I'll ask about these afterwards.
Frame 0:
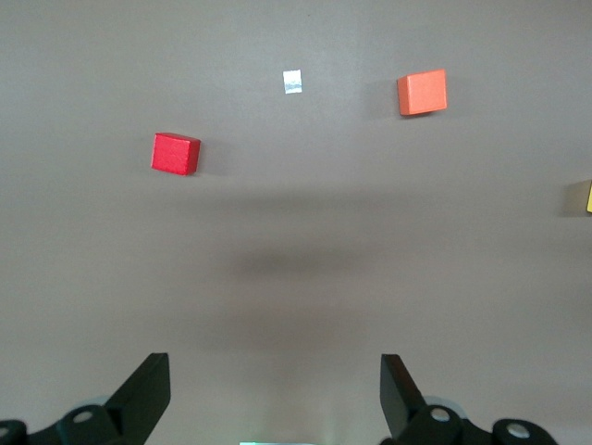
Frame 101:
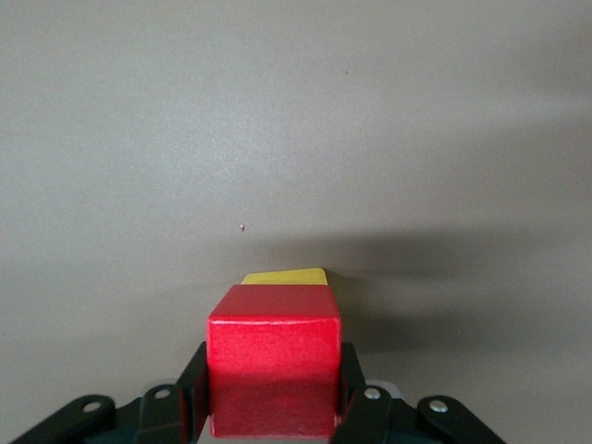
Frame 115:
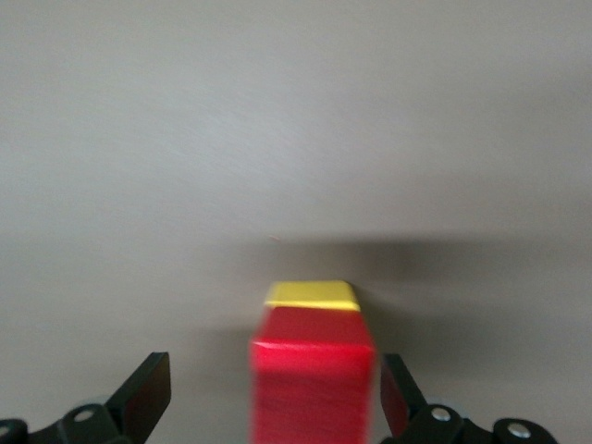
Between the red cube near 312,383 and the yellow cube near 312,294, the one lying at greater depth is the yellow cube.
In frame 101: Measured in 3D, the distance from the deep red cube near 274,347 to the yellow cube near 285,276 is 79 millimetres.
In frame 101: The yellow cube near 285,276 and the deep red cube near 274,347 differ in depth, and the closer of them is the deep red cube.
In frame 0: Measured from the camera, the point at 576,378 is 638 millimetres away.
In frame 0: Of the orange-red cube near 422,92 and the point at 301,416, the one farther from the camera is the point at 301,416.
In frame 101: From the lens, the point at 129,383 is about 236 millimetres away.
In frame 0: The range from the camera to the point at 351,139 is 524 millimetres.
